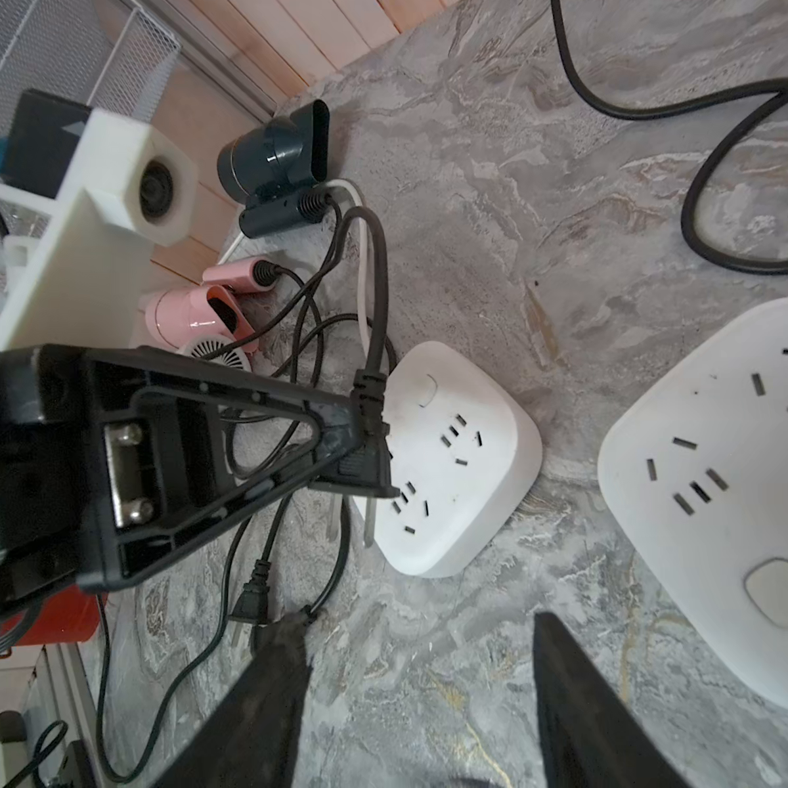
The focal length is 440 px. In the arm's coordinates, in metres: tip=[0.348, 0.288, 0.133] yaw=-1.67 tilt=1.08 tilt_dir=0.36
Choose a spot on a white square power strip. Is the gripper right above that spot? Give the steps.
White square power strip: at (467, 447)
Where the gripper would land: (613, 628)
Offset right in the image ≈ -0.045 m
Offset up in the image ≈ 0.072 m
Image right, in the arm's axes = (cos(yaw), sin(yaw)) = (cos(-1.67), sin(-1.67)) = (-0.099, -0.995)
Image up, in the arm's axes = (-sin(yaw), cos(yaw)) = (0.995, -0.099)
Move = offset right · image right + offset up · image up = -0.045 · (-0.099, -0.995) + 0.072 · (0.995, -0.099) = (0.076, 0.038) m
Goal = tip + move = (0.348, 0.288) + (0.076, 0.038) = (0.424, 0.326) m
Length of the move = √(0.076² + 0.038²) = 0.085 m
Lined up (within 0.02 m)? 0.085 ≥ 0.02, so no
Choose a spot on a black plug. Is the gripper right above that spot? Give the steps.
Black plug: at (247, 611)
Where the gripper would land: (613, 628)
Offset right in the image ≈ -0.240 m
Offset up in the image ≈ 0.005 m
Image right, in the arm's axes = (cos(yaw), sin(yaw)) = (cos(-1.67), sin(-1.67)) = (-0.099, -0.995)
Image up, in the arm's axes = (-sin(yaw), cos(yaw)) = (0.995, -0.099)
Move = offset right · image right + offset up · image up = -0.240 · (-0.099, -0.995) + 0.005 · (0.995, -0.099) = (0.029, 0.238) m
Goal = tip + move = (0.348, 0.288) + (0.029, 0.238) = (0.377, 0.526) m
Length of the move = √(0.029² + 0.238²) = 0.240 m
Lined up (within 0.02 m)? 0.240 ≥ 0.02, so no
